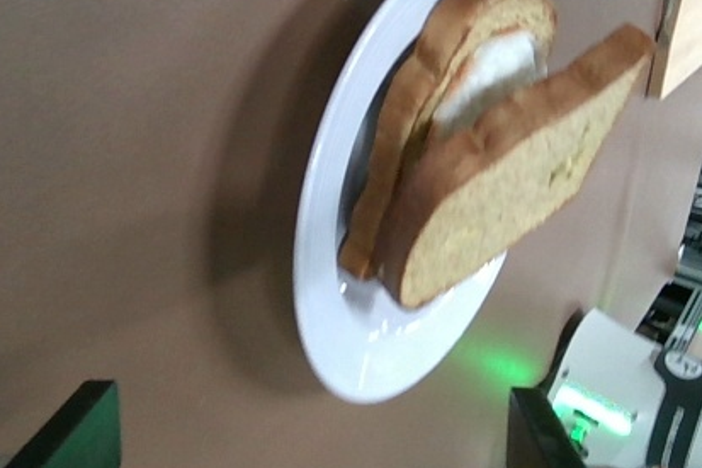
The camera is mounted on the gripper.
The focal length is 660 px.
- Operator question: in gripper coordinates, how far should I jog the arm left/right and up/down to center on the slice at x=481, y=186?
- The sideways and vertical offset from the gripper's axis to the slice at x=481, y=186 is 5.9 cm to the right and 4.8 cm up.
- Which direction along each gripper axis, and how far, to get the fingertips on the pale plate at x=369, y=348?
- The hand-frame displacement from the fingertips to the pale plate at x=369, y=348 is 1.6 cm to the right, 3.3 cm down and 14.4 cm forward.
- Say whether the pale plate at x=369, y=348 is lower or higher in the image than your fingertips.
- In the image, the pale plate at x=369, y=348 appears higher than the fingertips.
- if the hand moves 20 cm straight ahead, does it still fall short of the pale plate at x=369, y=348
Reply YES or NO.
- NO.
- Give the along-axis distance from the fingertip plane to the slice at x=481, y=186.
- The fingertips would draw even with the slice at x=481, y=186 after a forward move of 9.9 cm.
